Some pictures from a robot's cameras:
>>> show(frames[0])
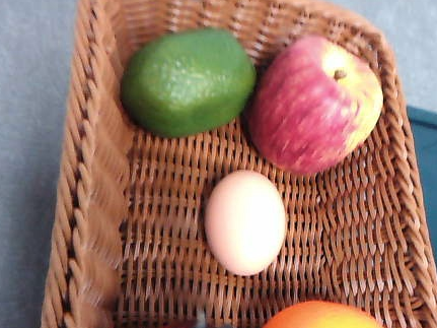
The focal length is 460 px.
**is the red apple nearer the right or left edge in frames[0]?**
right

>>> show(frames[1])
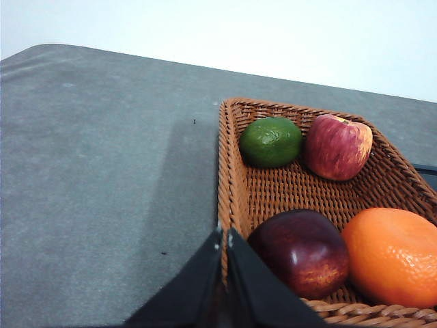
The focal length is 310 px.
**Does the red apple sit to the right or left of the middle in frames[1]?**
right

